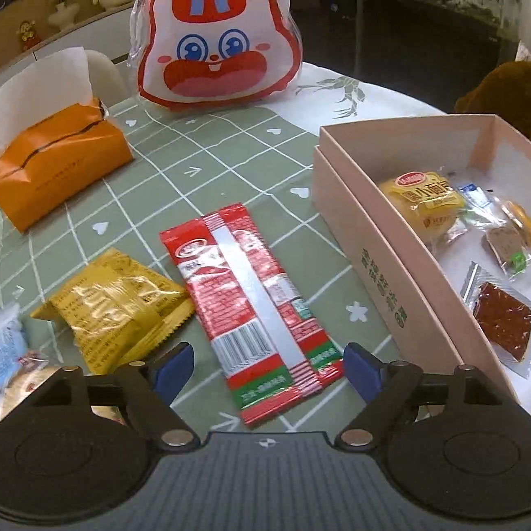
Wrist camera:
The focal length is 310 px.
Q1. To start with the leftmost of the two items in the image, which should the arm pick up, the long red snack packet @ 275,354 or the yellow bun packet @ 121,309?
A1. the yellow bun packet

Q2. Suppose a light puff of air blows the yellow bun packet @ 121,309 slightly toward the camera's right. Do the yellow bun packet @ 121,309 and the long red snack packet @ 275,354 end up further apart or closer together?
A2. closer together

